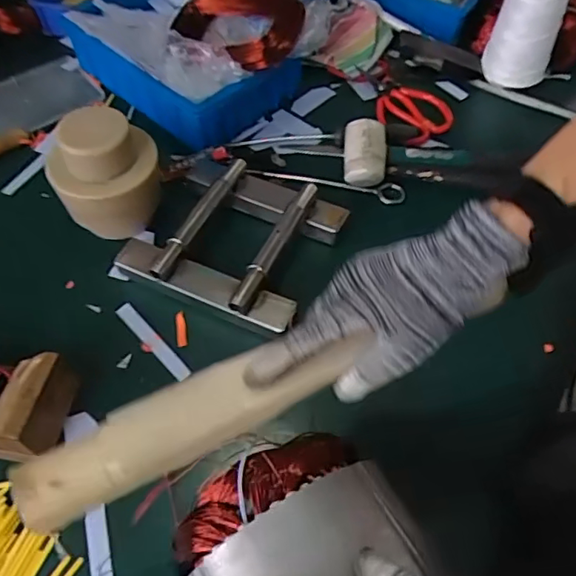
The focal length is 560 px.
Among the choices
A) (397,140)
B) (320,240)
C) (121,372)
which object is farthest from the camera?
(397,140)

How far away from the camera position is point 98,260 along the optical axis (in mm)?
603

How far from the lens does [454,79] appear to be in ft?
2.554

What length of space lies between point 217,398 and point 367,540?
0.119 m

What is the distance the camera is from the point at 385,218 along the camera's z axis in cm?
64.8

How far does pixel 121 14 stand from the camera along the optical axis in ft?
2.402

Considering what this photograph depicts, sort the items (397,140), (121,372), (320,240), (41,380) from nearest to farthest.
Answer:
(41,380)
(121,372)
(320,240)
(397,140)

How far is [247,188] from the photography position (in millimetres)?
636

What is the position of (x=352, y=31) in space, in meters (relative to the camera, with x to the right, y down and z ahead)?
(0.092, -0.363, 0.790)

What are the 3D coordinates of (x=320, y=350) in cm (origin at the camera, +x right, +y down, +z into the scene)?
(2.0, 3.8, 34.1)

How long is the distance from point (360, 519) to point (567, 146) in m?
0.258

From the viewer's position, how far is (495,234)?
0.334 meters

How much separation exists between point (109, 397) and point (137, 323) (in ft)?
0.252

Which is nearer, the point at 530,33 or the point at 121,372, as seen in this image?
the point at 121,372

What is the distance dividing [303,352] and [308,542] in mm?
108

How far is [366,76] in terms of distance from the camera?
2.565 feet

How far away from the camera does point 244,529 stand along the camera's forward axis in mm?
318

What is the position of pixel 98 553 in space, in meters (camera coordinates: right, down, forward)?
(-0.149, 0.209, 0.439)

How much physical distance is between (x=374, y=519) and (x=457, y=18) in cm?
73.0

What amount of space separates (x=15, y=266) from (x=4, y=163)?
159mm

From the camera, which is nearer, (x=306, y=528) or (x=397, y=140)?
(x=306, y=528)

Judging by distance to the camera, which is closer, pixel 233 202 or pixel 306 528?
pixel 306 528

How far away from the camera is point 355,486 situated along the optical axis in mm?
340
